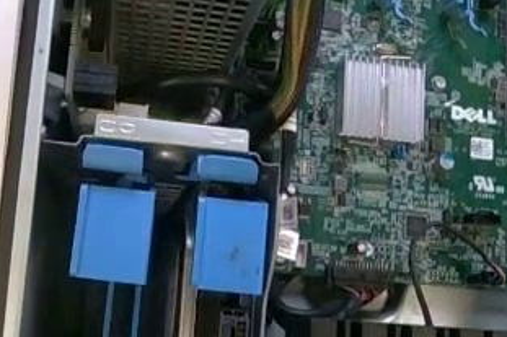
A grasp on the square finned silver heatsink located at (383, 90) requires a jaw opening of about 4 cm.
